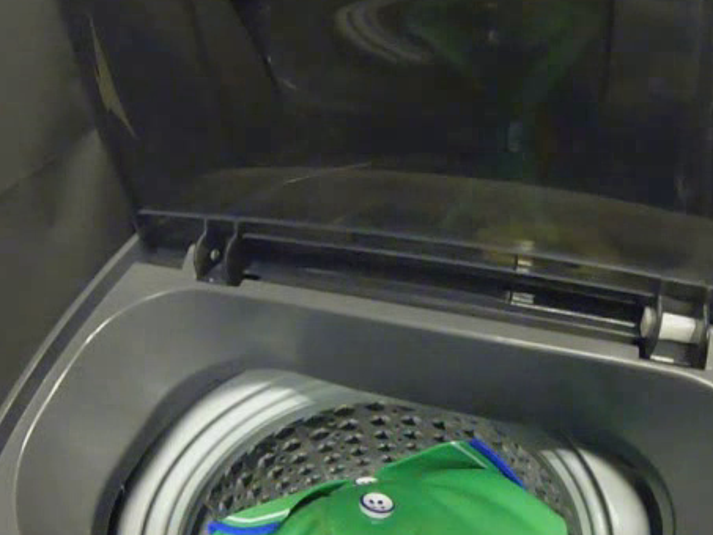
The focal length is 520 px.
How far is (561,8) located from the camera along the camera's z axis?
15.0 centimetres

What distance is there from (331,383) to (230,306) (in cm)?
7.4

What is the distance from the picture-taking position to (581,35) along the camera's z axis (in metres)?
0.155

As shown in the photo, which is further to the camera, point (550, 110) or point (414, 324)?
point (414, 324)

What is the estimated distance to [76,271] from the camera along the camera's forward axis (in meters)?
0.649

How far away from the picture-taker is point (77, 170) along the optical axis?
61.2cm

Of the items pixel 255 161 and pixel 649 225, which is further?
pixel 255 161

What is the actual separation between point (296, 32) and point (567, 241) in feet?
0.517

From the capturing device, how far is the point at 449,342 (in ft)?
0.742

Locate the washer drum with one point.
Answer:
(307, 449)

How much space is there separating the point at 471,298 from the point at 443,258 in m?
0.025

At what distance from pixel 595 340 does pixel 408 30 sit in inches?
6.46

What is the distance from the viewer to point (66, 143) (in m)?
0.590

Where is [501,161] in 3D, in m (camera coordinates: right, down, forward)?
(0.060, -0.053, 0.209)

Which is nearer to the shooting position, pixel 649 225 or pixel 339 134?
pixel 649 225

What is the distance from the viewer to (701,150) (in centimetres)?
16.5

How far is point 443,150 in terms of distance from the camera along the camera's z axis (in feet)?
0.705

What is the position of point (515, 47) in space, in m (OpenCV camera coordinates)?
(0.056, -0.095, 0.169)
